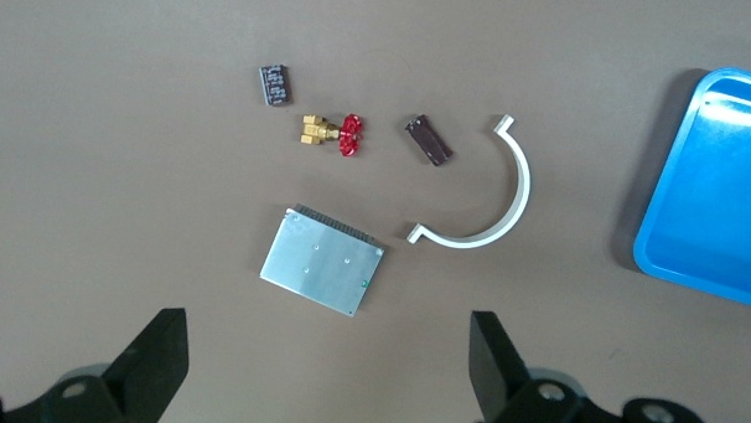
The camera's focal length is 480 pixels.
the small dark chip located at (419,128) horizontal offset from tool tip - 8.4 cm to the right
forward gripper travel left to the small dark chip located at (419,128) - 42.7 cm
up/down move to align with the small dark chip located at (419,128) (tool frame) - 5.8 cm up
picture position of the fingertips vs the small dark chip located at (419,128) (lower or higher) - lower
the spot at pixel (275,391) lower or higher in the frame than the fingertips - lower
